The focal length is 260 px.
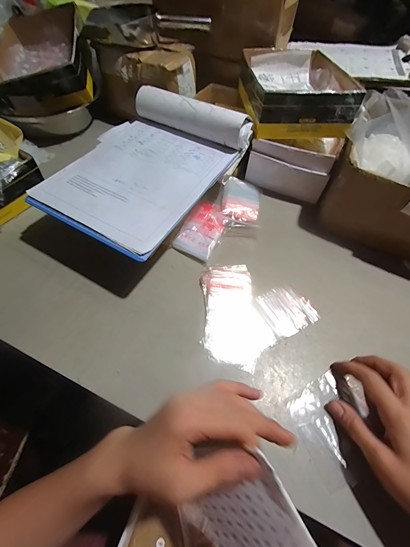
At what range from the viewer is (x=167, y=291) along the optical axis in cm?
38.0

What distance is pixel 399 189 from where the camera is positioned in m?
0.372

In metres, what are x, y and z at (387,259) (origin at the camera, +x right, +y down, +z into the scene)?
(0.318, -0.025, 0.449)

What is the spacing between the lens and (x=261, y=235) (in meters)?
0.455

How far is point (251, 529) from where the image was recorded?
221mm

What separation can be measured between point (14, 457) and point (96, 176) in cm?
54.9

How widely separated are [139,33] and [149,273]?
20.90 inches

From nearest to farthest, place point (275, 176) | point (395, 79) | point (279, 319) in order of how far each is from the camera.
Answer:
point (279, 319) → point (275, 176) → point (395, 79)

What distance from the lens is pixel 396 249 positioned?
450mm

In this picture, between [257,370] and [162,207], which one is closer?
[257,370]

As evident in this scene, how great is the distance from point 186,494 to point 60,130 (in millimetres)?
722

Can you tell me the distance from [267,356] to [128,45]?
0.680 meters

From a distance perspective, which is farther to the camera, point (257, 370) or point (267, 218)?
point (267, 218)

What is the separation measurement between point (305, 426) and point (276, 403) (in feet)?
0.122

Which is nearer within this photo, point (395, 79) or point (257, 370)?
point (257, 370)

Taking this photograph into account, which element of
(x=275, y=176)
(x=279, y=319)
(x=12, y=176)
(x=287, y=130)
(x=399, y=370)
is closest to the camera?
(x=399, y=370)

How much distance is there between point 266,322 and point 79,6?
3.034ft

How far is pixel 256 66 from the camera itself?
569 millimetres

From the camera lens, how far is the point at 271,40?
1.910ft

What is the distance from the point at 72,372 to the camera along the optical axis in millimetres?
310

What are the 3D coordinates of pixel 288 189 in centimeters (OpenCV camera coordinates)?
(17.1, -17.2, 52.3)

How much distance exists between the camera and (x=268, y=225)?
46.4cm

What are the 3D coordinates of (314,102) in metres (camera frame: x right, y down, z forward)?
(0.184, -0.287, 0.429)
